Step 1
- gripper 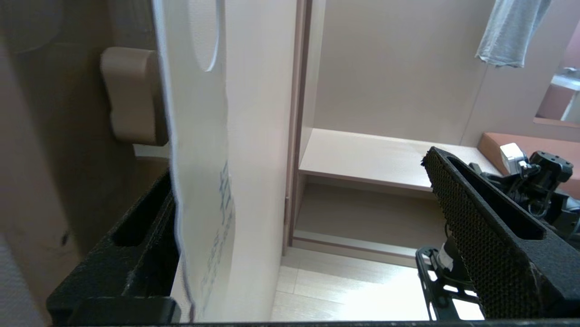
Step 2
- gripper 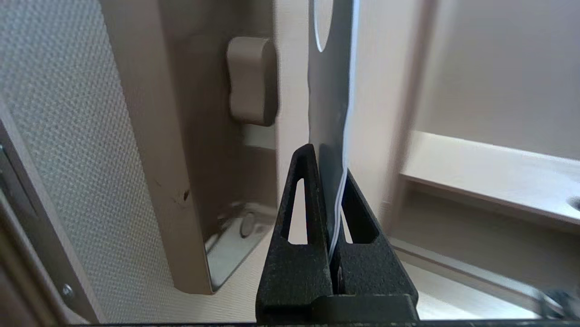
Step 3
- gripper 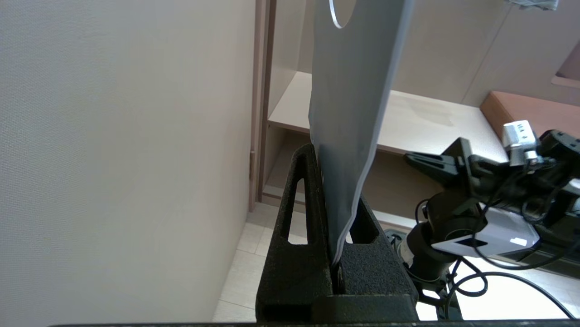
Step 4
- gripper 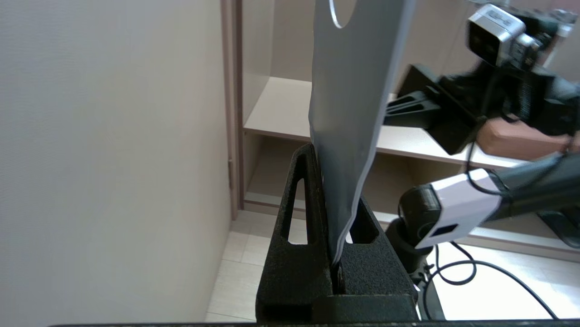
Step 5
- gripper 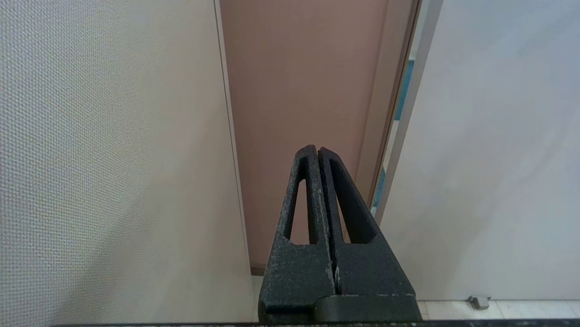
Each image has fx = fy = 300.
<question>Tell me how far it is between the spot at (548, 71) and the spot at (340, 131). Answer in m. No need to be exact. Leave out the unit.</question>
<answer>0.3</answer>
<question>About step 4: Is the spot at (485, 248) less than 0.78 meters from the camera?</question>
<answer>No</answer>
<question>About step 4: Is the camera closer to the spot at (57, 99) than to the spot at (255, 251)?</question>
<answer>Yes</answer>
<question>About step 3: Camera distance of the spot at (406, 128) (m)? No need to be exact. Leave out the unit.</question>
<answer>1.2</answer>
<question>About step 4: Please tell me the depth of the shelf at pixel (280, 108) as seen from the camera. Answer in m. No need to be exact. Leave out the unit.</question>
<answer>1.2</answer>
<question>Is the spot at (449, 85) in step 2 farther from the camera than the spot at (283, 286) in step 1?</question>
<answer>Yes</answer>
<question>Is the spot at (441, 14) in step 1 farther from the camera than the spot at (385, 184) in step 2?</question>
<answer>Yes</answer>
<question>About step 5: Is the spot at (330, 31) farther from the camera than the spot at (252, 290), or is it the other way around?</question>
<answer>spot at (252, 290)</answer>
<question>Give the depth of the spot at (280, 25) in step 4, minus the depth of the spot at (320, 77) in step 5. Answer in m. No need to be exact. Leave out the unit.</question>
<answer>0.8</answer>
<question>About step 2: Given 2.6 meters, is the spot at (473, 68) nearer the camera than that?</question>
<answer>Yes</answer>
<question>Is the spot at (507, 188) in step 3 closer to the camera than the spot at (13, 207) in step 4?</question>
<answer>No</answer>
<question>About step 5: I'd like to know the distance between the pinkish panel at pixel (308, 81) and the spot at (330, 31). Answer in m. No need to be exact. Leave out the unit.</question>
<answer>0.1</answer>
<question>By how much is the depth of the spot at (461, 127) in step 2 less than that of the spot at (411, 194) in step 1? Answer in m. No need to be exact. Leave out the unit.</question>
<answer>0.4</answer>
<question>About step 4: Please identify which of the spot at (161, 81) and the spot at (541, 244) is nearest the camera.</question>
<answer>spot at (161, 81)</answer>
